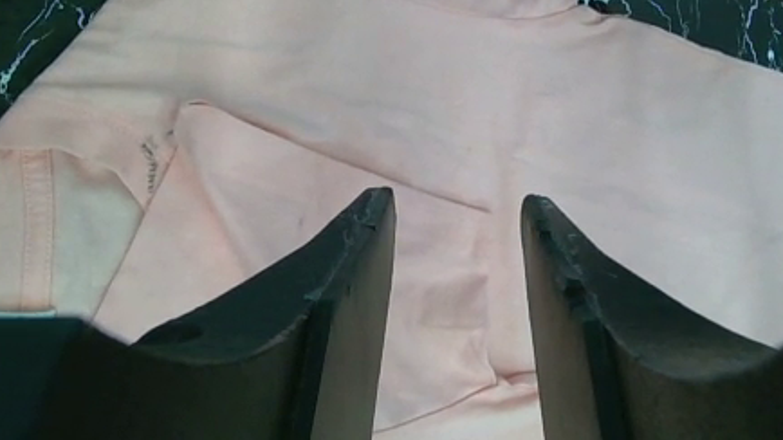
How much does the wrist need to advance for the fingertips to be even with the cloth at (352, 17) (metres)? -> around 0.20 m
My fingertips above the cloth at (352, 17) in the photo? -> no
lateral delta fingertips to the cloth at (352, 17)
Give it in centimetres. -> left: 6 cm
